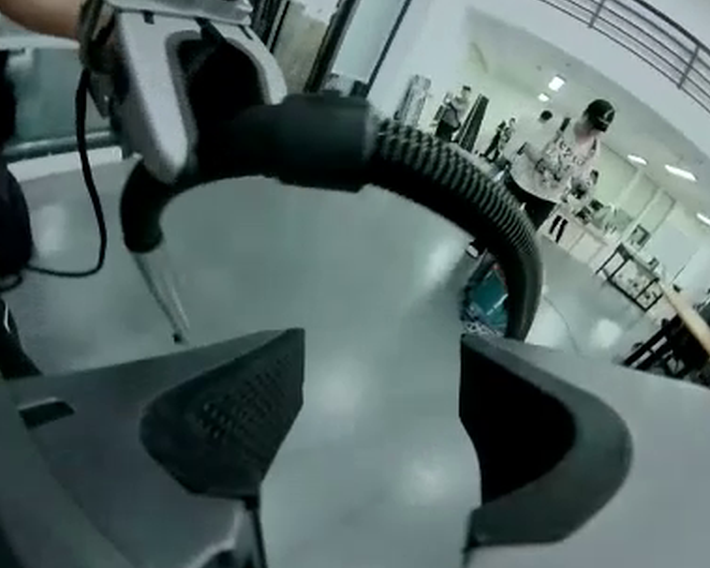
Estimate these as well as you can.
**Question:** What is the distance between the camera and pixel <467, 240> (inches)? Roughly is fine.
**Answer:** It's 98 in away.

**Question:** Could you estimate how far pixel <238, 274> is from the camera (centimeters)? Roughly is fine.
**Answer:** The depth is 128 cm.

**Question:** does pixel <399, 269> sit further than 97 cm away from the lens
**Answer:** yes

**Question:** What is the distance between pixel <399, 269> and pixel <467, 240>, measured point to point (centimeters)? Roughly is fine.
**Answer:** Close to 105 cm.

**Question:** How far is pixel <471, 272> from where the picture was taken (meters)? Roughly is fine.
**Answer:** It's 2.11 m away.

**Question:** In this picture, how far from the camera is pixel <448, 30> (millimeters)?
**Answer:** Maybe 2616 mm.

